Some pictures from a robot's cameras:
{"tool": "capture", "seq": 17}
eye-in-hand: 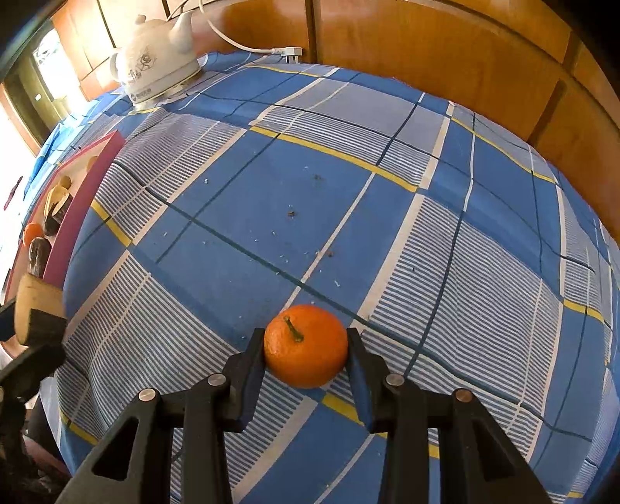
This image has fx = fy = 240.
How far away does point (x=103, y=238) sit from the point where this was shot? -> 14.5cm
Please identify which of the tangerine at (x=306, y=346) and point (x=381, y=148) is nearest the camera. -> The tangerine at (x=306, y=346)
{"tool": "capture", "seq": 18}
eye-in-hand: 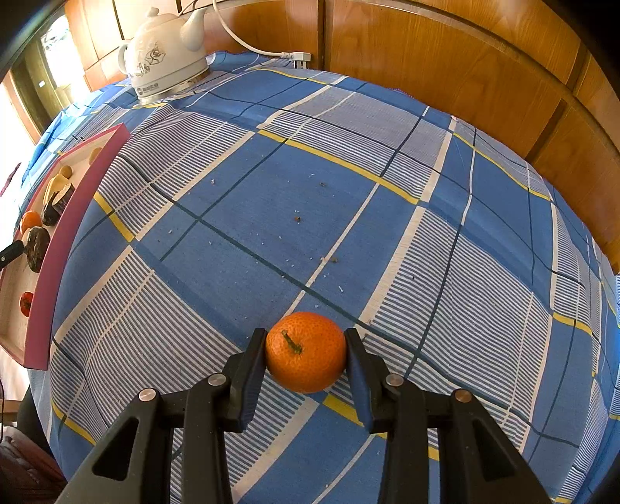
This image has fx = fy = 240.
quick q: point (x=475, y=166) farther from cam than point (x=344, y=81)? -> No
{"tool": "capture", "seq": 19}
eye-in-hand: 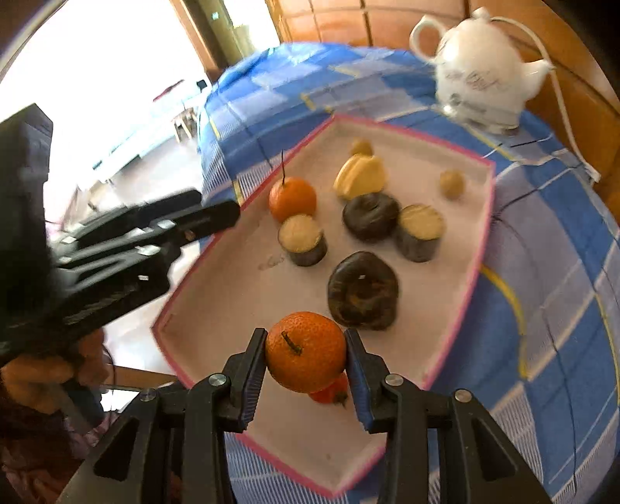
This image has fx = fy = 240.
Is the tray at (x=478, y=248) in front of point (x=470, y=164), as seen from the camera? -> Yes
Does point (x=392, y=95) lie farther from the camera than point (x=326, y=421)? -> Yes
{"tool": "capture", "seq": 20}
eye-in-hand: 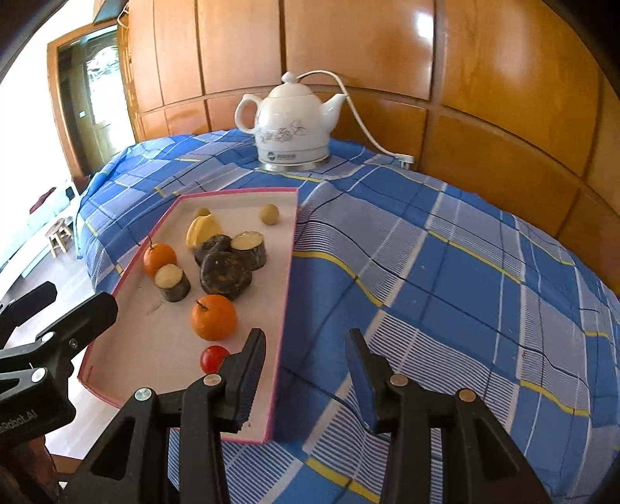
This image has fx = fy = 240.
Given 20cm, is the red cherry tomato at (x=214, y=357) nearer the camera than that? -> Yes
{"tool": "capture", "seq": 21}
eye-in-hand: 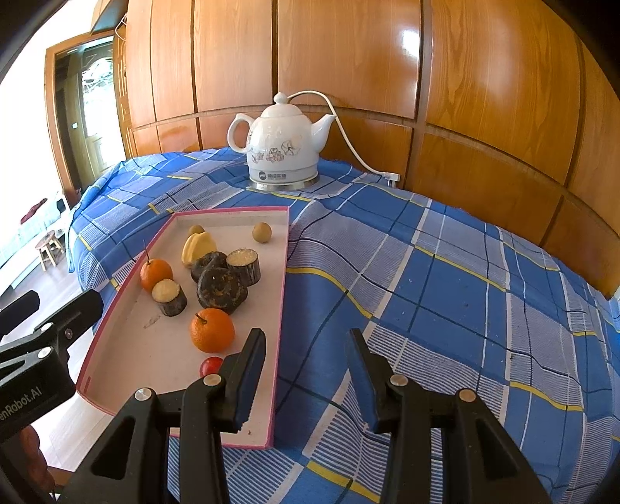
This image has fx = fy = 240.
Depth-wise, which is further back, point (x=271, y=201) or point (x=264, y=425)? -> Point (x=271, y=201)
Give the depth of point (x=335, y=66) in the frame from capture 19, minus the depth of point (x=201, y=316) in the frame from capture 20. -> 24.8cm
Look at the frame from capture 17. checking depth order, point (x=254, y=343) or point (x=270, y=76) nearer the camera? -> Point (x=254, y=343)
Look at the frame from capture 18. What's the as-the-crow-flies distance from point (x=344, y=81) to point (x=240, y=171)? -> 23.5cm
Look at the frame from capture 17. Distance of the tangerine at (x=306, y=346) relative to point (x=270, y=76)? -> 35.1cm
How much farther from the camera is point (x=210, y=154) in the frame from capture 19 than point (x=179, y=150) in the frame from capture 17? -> 12.6cm
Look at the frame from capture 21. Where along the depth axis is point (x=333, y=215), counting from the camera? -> 36.3cm
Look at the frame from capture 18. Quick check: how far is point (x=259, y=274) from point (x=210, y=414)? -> 9.7cm
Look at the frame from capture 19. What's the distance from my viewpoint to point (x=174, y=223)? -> 9.9cm
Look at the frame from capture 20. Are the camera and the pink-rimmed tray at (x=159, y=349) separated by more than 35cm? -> No
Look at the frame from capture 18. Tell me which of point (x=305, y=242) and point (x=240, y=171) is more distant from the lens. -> Point (x=240, y=171)
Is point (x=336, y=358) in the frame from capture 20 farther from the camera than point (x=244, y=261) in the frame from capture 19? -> No
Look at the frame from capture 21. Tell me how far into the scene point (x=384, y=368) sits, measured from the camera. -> 8.2cm
